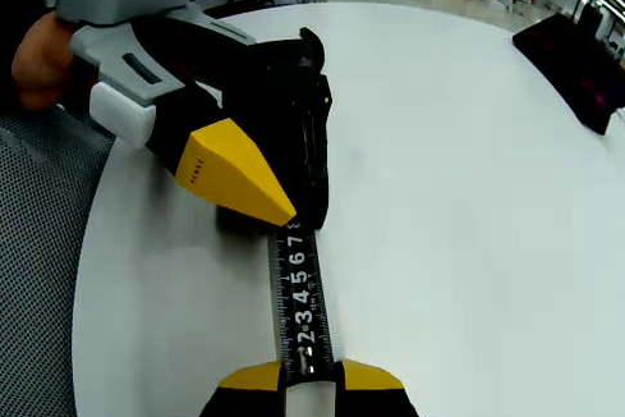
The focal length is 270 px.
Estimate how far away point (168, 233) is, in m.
0.157
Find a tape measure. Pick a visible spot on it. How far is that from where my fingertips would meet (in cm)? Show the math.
Where the fingertips would meet: at (318, 349), depth ≈ 12.5 cm
Tape measure: at (300, 316), depth ≈ 11.2 cm
Ahead = object depth − fingertip depth = 11.2 − 12.5 = -1.3 cm
Right of the fingertips ≈ -0.8 cm
Down from the fingertips ≈ -2.3 cm
Distance = √(ahead² + right² + down²) = √((-1.3)² + (-0.8)² + (-2.3)²) = 2.8 cm
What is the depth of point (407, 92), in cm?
19.6
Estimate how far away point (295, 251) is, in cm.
12.7
